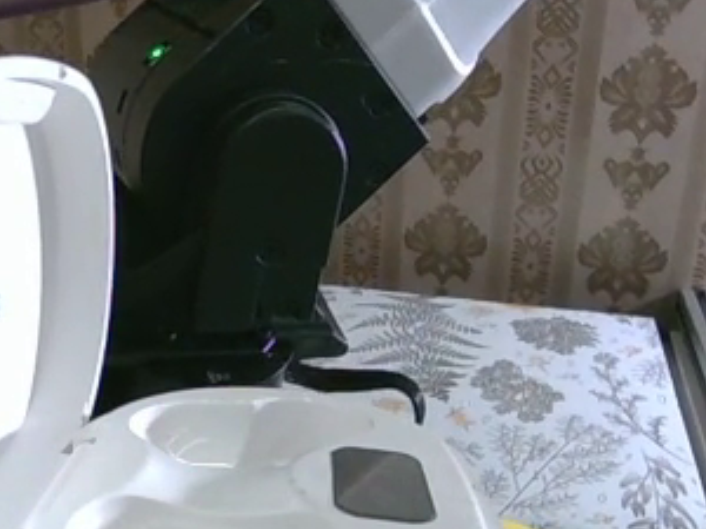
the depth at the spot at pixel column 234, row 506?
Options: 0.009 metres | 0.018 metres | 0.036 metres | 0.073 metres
0.073 metres
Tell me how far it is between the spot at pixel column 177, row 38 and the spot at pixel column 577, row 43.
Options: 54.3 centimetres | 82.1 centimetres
54.3 centimetres
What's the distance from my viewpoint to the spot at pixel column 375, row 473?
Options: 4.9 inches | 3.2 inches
3.2 inches
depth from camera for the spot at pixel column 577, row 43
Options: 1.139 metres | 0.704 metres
0.704 metres
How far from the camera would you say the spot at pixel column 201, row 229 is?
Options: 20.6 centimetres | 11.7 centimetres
20.6 centimetres
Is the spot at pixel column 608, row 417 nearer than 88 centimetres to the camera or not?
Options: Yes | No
Yes
